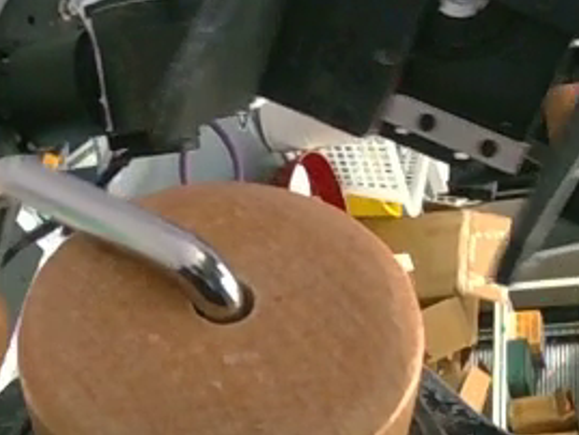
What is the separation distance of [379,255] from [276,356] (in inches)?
0.66

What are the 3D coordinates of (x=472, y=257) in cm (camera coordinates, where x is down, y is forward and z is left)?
(14.6, 339.3, -66.0)

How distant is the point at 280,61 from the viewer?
28.8 centimetres

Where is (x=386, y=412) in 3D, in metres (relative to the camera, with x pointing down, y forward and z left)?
(0.018, 0.083, -0.009)

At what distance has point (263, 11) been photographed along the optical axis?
0.258 m

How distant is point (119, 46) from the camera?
47.9 cm

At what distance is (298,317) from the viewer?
89 millimetres

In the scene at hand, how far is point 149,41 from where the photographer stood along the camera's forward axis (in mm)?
477

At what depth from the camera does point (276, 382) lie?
0.084 meters

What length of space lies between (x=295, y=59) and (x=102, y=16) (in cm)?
22.7

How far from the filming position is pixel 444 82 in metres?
0.287

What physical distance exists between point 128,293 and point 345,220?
2.4 cm

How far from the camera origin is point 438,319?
3507mm

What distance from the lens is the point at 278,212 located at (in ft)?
0.324

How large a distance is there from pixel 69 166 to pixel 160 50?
0.156 m

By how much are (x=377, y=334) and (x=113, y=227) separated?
0.092 feet

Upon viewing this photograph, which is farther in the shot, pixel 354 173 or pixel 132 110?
pixel 354 173

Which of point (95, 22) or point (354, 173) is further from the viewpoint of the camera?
point (354, 173)

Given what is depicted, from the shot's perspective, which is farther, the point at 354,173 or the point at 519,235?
the point at 354,173

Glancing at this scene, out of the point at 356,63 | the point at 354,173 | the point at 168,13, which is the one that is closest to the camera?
the point at 356,63

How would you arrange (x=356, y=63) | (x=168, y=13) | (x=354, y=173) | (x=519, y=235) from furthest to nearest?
1. (x=354, y=173)
2. (x=168, y=13)
3. (x=356, y=63)
4. (x=519, y=235)

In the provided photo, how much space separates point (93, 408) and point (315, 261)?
0.088 ft

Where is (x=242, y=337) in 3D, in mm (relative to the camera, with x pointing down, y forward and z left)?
(11, 87, 5)
